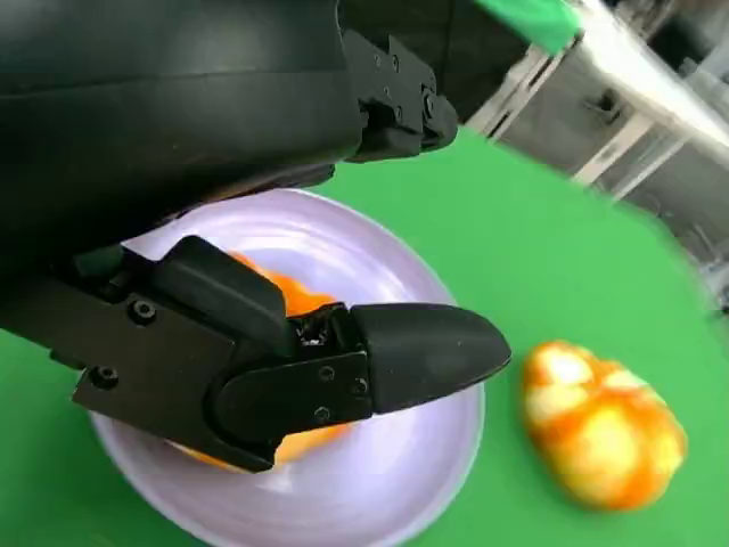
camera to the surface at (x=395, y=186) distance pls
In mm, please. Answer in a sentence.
The depth of the surface at (x=395, y=186) is 380 millimetres.
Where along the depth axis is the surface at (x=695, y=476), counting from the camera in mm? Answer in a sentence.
The camera sees the surface at (x=695, y=476) at a depth of 317 millimetres.
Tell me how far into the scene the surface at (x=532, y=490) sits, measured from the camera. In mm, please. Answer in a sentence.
Judging by eye, the surface at (x=532, y=490) is 252 millimetres from the camera.
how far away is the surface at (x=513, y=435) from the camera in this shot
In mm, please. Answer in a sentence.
Along the camera's viewing axis, the surface at (x=513, y=435) is 270 millimetres out.
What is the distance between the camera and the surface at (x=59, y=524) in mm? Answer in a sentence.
Measured from the camera, the surface at (x=59, y=524) is 156 millimetres away.
